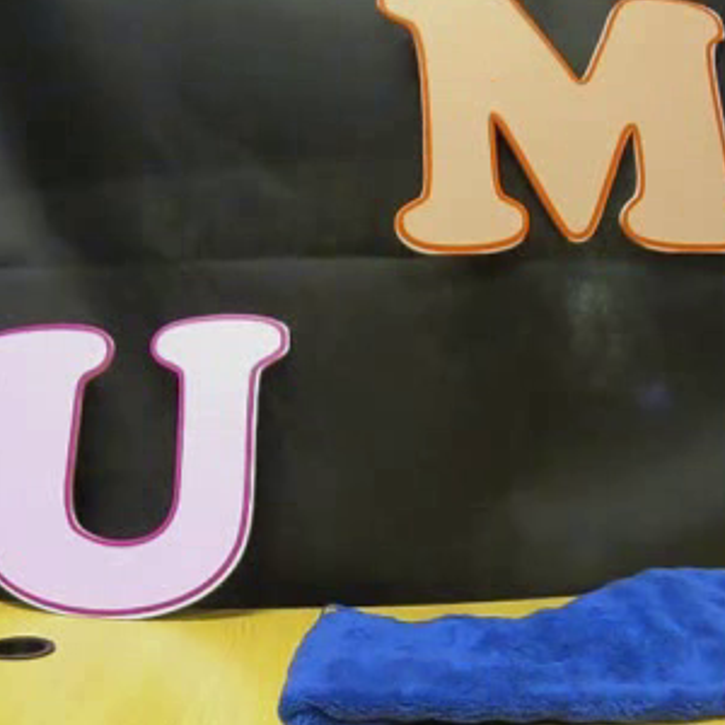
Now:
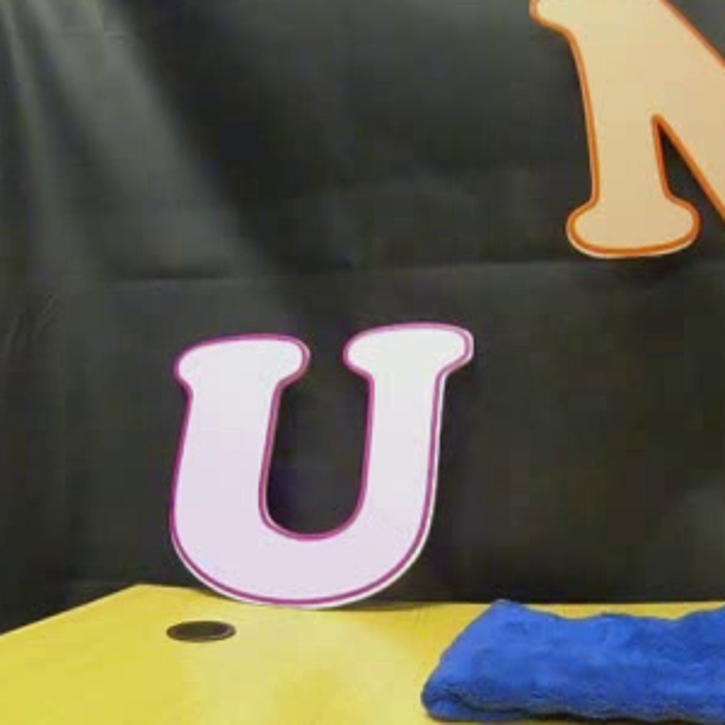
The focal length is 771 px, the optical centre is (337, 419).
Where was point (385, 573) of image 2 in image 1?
[204, 581]
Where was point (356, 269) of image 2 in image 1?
[167, 260]
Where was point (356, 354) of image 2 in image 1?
[165, 347]
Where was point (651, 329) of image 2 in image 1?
[471, 328]
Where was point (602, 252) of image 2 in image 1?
[430, 248]
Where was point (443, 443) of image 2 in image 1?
[259, 442]
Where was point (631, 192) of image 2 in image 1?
[463, 189]
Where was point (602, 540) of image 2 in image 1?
[421, 539]
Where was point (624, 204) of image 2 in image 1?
[455, 201]
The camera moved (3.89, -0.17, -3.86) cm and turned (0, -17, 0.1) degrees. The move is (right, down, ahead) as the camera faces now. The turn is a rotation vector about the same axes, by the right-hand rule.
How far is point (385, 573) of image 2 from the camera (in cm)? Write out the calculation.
In image 1: (204, 581)
Lens distortion: too large to triangulate
Estimated depth ≈ 78.5 cm
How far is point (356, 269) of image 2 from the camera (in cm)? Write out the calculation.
In image 1: (167, 260)
Lens distortion: too large to triangulate
Estimated depth ≈ 88.9 cm
